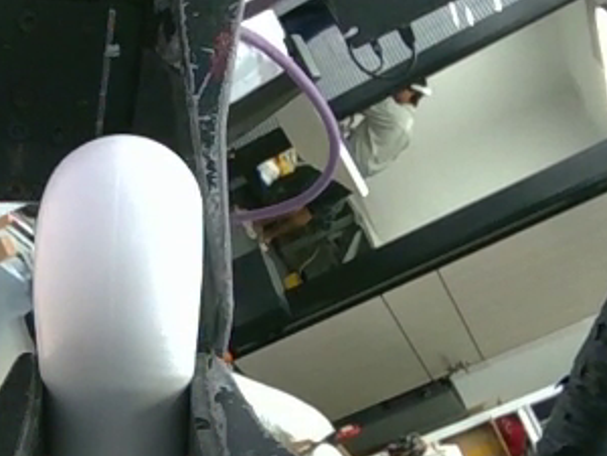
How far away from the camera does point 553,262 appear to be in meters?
4.263

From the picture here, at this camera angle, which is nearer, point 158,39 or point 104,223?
point 104,223

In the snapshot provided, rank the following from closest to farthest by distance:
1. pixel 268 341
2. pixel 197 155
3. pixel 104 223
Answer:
pixel 104 223 → pixel 197 155 → pixel 268 341

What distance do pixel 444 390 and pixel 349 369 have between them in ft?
1.440

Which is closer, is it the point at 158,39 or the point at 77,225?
the point at 77,225

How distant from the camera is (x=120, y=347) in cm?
11.3

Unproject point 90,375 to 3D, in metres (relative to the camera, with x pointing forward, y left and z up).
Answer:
(0.114, 0.029, -0.020)

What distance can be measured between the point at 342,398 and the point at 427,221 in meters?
0.926

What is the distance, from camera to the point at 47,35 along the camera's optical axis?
0.194m

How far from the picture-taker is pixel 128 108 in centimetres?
20.6

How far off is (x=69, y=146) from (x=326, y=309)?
13.473 feet

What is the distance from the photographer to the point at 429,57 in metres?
4.372

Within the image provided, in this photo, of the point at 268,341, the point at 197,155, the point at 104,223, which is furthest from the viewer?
the point at 268,341

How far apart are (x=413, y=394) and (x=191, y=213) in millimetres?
4256

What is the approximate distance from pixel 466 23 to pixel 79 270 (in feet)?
14.839

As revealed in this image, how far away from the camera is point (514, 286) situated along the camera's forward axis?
13.989 feet

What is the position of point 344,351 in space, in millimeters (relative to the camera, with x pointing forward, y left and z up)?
(4304, -183, -594)

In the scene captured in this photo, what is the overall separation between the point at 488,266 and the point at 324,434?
1.236 m

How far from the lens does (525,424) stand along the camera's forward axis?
362.2cm

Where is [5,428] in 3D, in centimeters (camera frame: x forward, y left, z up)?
(10.3, 3.7, -2.5)

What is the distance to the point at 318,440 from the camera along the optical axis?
342.3 centimetres

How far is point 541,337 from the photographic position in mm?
4225

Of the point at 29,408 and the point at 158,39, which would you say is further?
the point at 158,39
